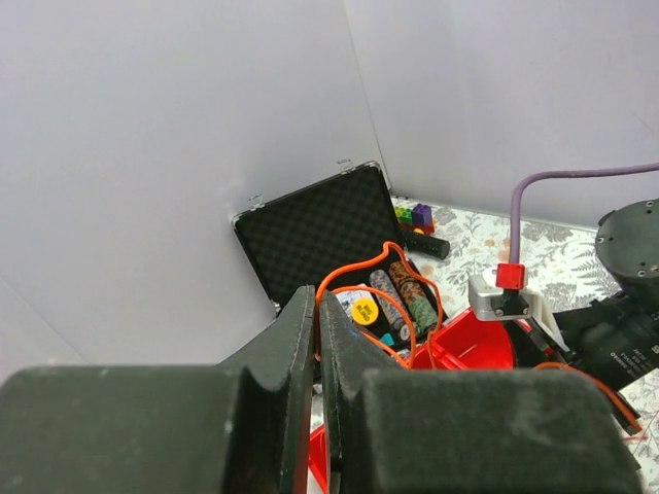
Query: In this picture, how far from the camera is the spot at (621, 39)? Use a full sentence.
Result: The distance between the lens and the spot at (621, 39) is 596 millimeters.
Query: Which one's further back, the spot at (444, 60) or the spot at (635, 338)? Use a full sentence.
Result: From the camera's viewpoint, the farther of the spot at (444, 60) and the spot at (635, 338) is the spot at (444, 60).
Query: For the spot at (267, 275) and the spot at (297, 337), whose distance to the camera is larger? Use a full sentence.
Result: From the camera's viewpoint, the farther of the spot at (267, 275) and the spot at (297, 337) is the spot at (267, 275).
Query: Along the viewing direction, how far away is the spot at (372, 164)? Use a full sentence.
Result: The range from the camera to the spot at (372, 164) is 750 millimeters.
Query: Please report the distance between the lens and the spot at (278, 253). Use a full sentence.
Result: Relative to the camera, the spot at (278, 253) sits at a depth of 802 millimeters.
Query: Give an estimate of the distance between the spot at (278, 253) and the spot at (444, 60). Use a full sentence.
Result: The distance from the spot at (278, 253) to the spot at (444, 60) is 500 millimeters.
